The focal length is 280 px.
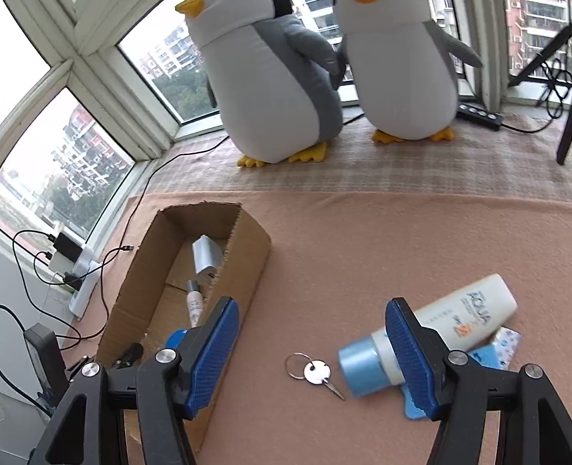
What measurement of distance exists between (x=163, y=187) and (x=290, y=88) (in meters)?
0.372

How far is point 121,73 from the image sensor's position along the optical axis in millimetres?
476

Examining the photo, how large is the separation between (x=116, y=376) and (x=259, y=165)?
37.1 cm

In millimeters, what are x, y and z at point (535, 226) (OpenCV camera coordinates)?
(228, -5, 178)

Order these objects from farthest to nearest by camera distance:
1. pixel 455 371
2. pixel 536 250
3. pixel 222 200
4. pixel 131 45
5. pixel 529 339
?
pixel 131 45 → pixel 222 200 → pixel 536 250 → pixel 529 339 → pixel 455 371

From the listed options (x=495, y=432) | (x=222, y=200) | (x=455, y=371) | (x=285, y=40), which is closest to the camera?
(x=455, y=371)

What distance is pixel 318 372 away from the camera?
0.212 m

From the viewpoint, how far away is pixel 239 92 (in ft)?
1.023

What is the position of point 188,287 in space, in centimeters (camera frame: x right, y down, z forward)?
(-11.5, 6.4, 30.8)

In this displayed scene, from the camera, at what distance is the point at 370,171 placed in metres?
0.310

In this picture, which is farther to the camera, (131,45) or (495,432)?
(131,45)

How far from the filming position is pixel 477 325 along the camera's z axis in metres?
0.154

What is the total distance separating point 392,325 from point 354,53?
0.892ft

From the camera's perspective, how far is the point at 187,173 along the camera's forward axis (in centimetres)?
52.3

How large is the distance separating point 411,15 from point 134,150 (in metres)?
0.678

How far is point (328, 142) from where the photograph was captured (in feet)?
1.222

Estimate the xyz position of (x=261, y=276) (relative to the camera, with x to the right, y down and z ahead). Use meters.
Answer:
(-0.027, 0.047, 0.296)

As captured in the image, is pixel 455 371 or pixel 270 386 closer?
pixel 455 371

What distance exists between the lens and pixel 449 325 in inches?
6.39

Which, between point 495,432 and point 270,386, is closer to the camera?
point 495,432

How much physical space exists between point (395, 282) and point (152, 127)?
0.642m

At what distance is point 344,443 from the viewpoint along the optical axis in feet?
0.557

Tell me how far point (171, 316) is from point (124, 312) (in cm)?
6.8
